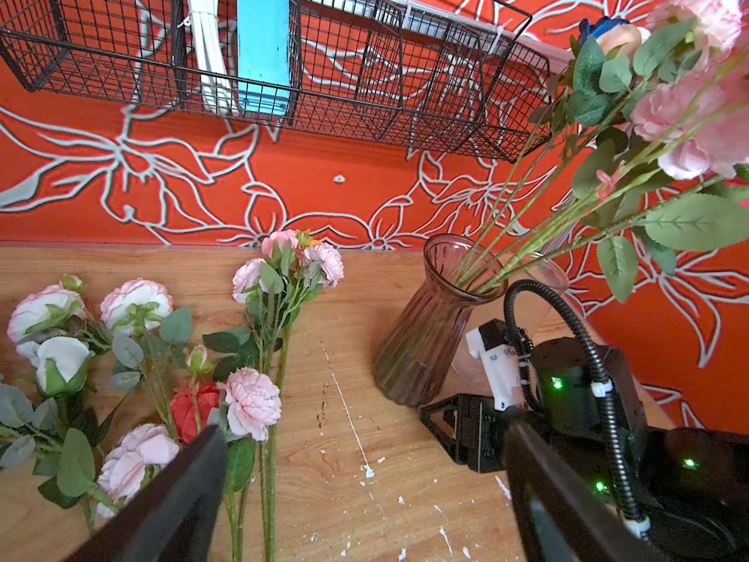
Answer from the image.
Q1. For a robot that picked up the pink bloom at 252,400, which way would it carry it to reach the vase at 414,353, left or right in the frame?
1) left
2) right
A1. 2

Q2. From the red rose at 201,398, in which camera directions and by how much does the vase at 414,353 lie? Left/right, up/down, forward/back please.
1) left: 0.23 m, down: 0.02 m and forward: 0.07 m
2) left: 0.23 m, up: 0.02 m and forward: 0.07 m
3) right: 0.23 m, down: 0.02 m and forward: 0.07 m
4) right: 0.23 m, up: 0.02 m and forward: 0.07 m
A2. 4

